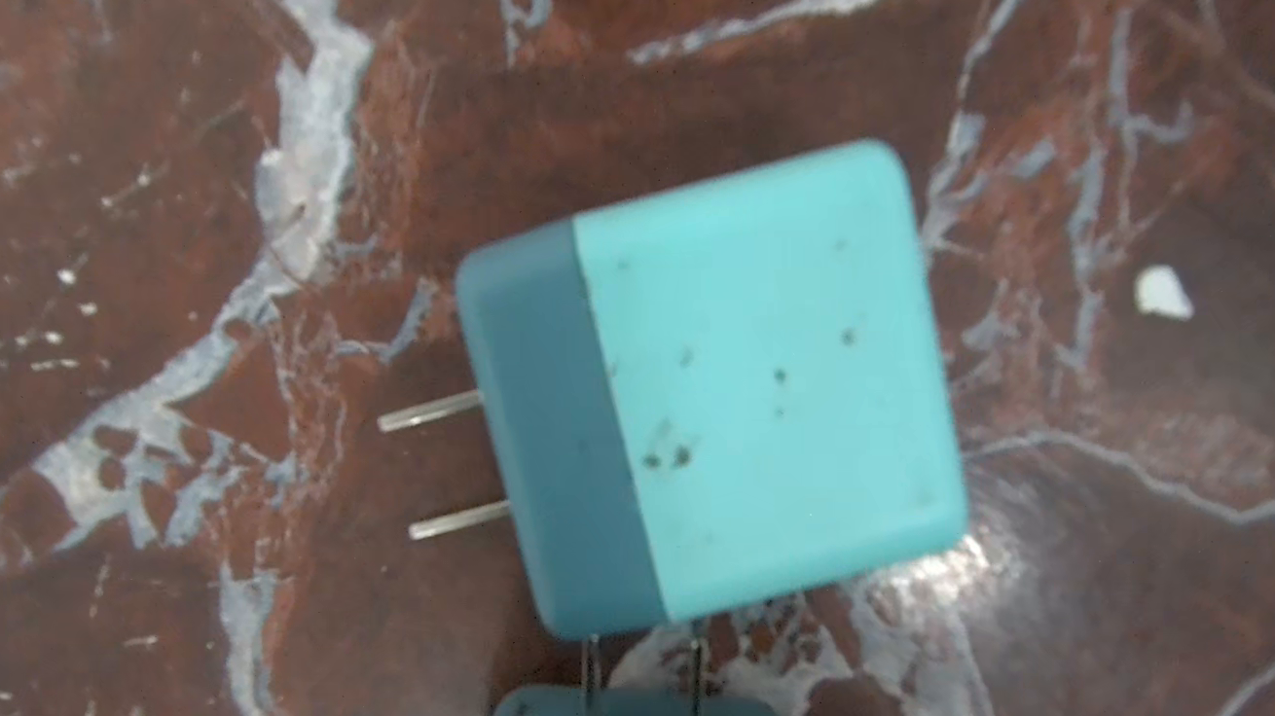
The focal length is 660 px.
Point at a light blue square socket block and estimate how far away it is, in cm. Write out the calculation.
Location: (756, 280)
Edge pixels: (731, 175), (829, 581)
Size in pixels = sqrt((829 - 731)^2 + (581 - 175)^2) = 418 px
Physical size ≈ 3.9 cm
Distance = focal length * physical size / size in pixels = 660 * 3.9 / 418 = 6.2 cm
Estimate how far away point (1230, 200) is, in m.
0.08
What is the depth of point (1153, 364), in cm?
8.5
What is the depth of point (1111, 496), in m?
0.09
